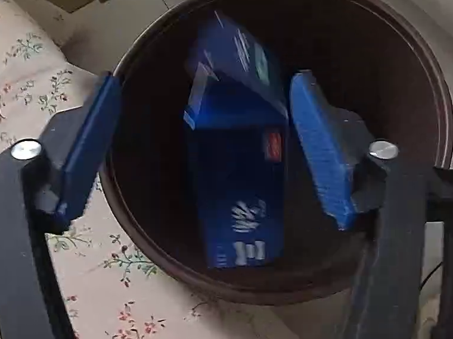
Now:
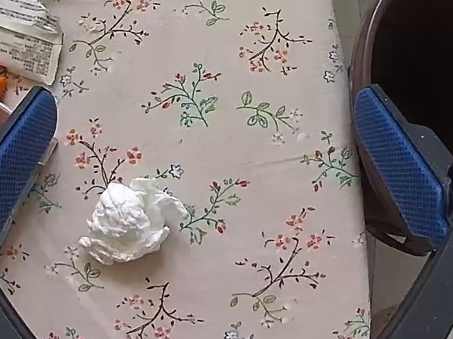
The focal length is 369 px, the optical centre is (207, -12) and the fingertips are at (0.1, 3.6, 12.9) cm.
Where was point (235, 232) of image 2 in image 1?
[87, 337]
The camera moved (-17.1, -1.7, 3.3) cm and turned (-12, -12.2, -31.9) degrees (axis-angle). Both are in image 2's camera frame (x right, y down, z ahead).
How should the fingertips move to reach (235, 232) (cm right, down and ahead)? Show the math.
Match in image 1: (87, 337)
Lens distortion: too large to triangulate
Depth by eye ≈ 19.4 cm
Right of the camera ≈ 1.7 cm
Down from the camera ≈ 15.3 cm
Offset = (right, down, depth) - fingertips = (1.7, 15.3, 19.4) - (0.1, 3.6, 12.9) = (1.6, 11.7, 6.5) cm
Between the fingers? no
